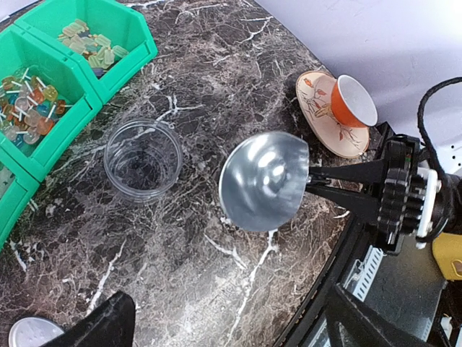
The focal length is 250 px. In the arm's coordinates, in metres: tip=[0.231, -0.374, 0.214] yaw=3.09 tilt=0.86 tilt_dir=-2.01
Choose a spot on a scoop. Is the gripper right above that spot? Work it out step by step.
Scoop: at (263, 177)
Going straight down, the gripper lands at: (160, 277)
Gap right in the image ≈ 0.058 m
Gap up in the image ≈ 0.084 m
Image right, in the arm's axes = (cos(yaw), sin(yaw)) = (cos(3.09), sin(3.09)) = (-0.999, 0.052)
Image up, in the arm's axes = (-sin(yaw), cos(yaw)) = (-0.052, -0.999)
Move = gap right × image right + gap up × image up = 0.058 × (-0.999, 0.052) + 0.084 × (-0.052, -0.999) = (-0.062, -0.081) m
New position = tip + move = (0.231, -0.374) + (-0.062, -0.081) = (0.169, -0.455) m
Distance to move = √((-0.062)² + (-0.081)²) = 0.102 m
Lined up (within 0.02 m)? 0.102 ≥ 0.02, so no
